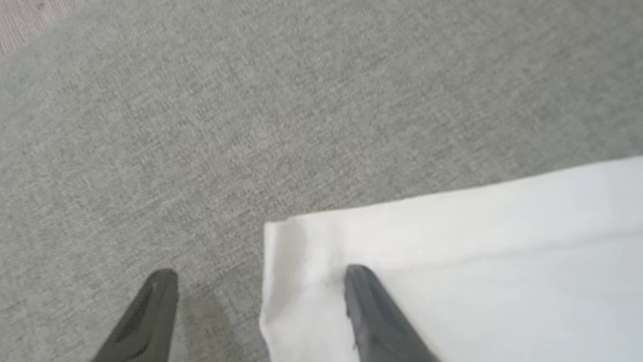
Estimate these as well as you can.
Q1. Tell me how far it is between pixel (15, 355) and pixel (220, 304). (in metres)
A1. 0.059 m.

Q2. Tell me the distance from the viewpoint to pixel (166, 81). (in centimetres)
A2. 12.7 cm.

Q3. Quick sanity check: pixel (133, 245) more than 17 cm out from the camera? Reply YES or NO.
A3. NO.

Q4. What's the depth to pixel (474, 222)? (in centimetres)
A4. 10.3 cm.

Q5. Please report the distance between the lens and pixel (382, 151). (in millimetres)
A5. 112 mm.

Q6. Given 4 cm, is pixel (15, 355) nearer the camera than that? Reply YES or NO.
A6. NO.

